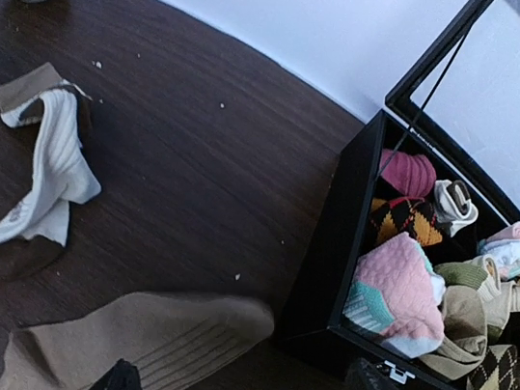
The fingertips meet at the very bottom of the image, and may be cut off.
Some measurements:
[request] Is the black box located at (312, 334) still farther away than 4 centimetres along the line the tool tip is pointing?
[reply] Yes.
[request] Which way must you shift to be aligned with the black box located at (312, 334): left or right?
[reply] right
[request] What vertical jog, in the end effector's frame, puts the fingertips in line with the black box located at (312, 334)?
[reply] Down: 5.7 centimetres.
